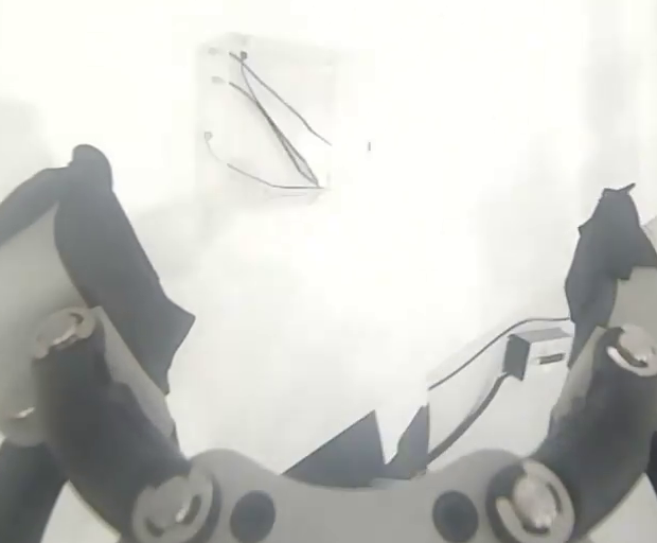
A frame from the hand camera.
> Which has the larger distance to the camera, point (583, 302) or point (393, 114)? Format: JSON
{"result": "point (393, 114)"}
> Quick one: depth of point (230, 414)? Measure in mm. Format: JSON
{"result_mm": 345}
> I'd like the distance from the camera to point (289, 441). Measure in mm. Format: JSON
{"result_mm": 379}
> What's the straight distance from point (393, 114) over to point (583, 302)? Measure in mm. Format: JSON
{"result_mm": 265}
